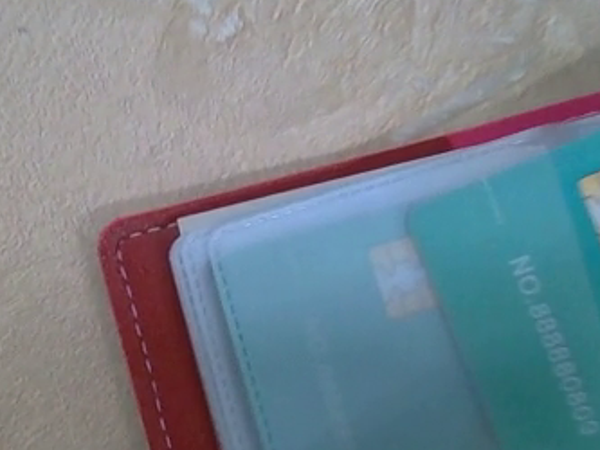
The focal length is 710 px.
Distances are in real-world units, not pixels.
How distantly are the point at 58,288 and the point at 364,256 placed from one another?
0.160 feet

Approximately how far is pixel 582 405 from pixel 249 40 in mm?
75

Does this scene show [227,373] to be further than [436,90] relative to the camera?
No

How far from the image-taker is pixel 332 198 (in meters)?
0.10

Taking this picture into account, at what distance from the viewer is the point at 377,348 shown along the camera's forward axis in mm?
104

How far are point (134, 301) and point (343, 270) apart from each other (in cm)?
3.2

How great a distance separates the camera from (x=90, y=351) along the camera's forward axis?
109 mm

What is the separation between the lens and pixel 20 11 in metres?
0.11

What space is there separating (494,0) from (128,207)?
0.226ft

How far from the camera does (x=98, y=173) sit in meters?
0.11

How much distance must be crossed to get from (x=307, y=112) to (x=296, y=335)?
0.123ft

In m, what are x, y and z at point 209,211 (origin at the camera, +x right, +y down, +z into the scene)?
(-0.014, -0.002, 0.110)

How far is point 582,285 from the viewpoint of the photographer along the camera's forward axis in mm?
104

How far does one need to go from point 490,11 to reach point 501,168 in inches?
1.23

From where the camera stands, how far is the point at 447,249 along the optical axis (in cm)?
10.5

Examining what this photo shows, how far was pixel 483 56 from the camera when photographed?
0.397ft

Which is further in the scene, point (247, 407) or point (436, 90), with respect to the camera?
point (436, 90)

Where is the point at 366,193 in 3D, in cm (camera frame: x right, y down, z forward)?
(0.9, -0.4, 10.5)

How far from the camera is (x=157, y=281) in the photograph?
4.19 inches

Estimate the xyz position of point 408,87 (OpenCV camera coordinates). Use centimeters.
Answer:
(1.7, -2.2, 11.9)
